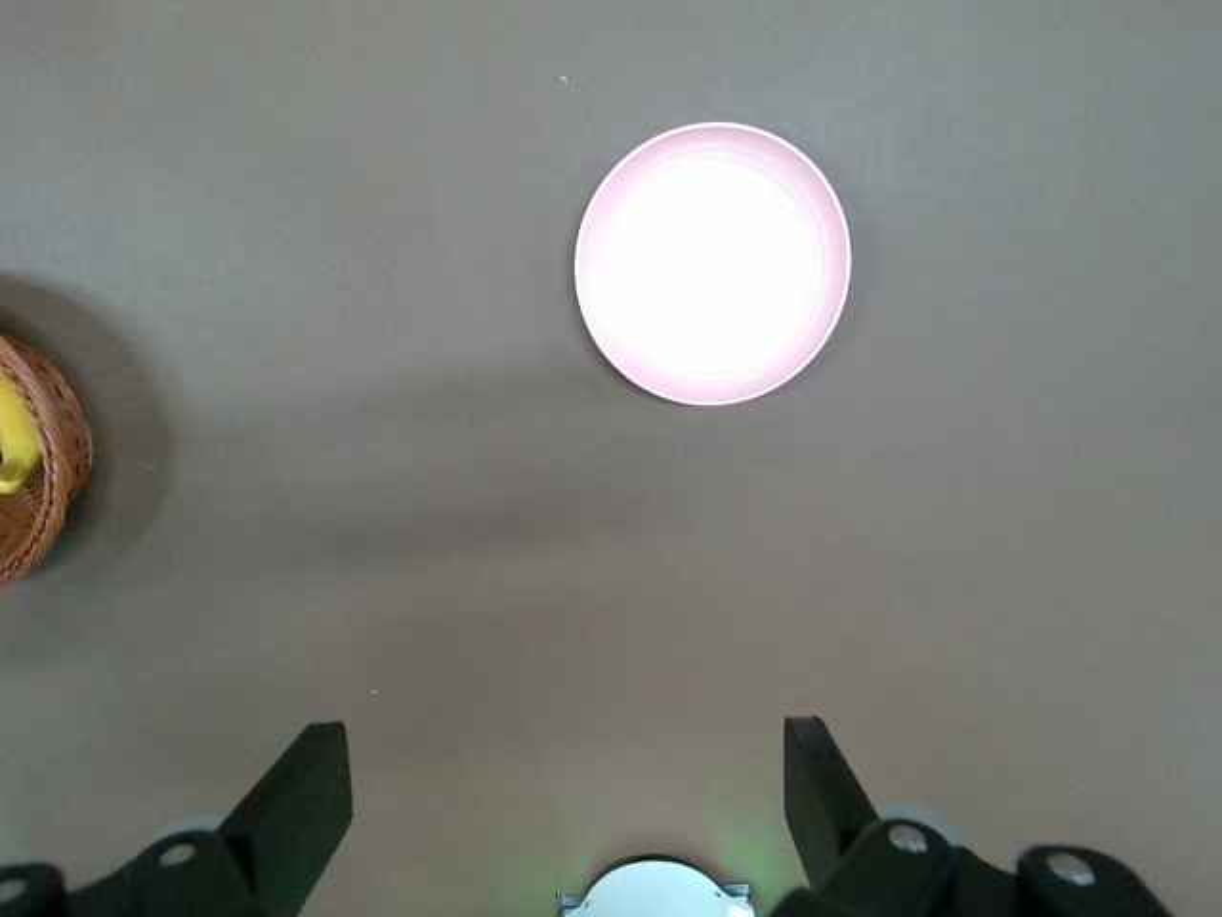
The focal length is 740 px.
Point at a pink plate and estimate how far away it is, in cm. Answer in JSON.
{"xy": [715, 256], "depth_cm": 53.7}
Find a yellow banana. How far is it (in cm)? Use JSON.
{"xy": [20, 434], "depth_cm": 52.9}
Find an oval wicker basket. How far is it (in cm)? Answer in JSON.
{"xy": [31, 514], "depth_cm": 57.9}
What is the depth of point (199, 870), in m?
0.100
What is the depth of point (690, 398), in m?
0.560
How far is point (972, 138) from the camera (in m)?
0.518
